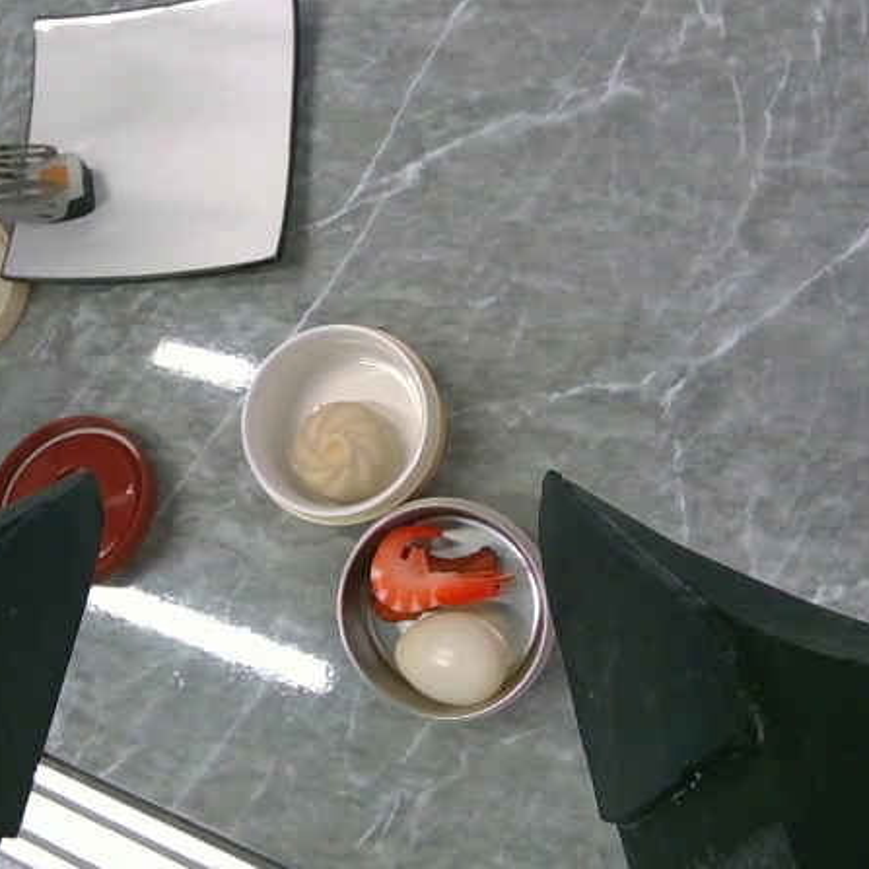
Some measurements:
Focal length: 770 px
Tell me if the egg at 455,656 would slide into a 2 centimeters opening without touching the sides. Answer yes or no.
No
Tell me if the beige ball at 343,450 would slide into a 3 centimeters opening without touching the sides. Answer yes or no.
No
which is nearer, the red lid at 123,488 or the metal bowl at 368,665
metal bowl
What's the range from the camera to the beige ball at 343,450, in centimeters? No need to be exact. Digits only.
43
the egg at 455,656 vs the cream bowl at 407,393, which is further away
cream bowl
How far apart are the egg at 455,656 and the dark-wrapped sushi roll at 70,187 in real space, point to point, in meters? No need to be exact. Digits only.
0.40
